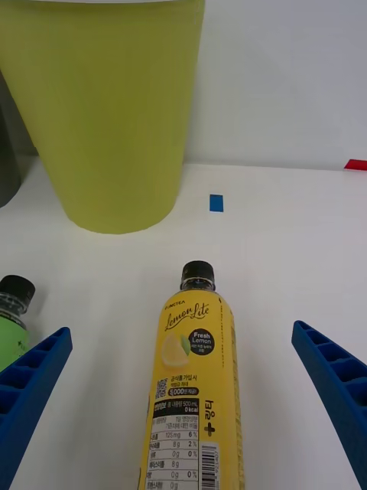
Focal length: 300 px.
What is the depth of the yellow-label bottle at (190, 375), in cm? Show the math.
Physical size: about 5.9 cm
Edge pixels: (153, 375), (238, 375)
Apparent size = 238 - 153 = 85 px
Depth = focal length * physical size / apparent size = 300 * 5.9 / 85 = 20.8 cm
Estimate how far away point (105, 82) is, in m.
0.226
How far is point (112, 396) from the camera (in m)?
0.240
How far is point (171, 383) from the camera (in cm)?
19.3
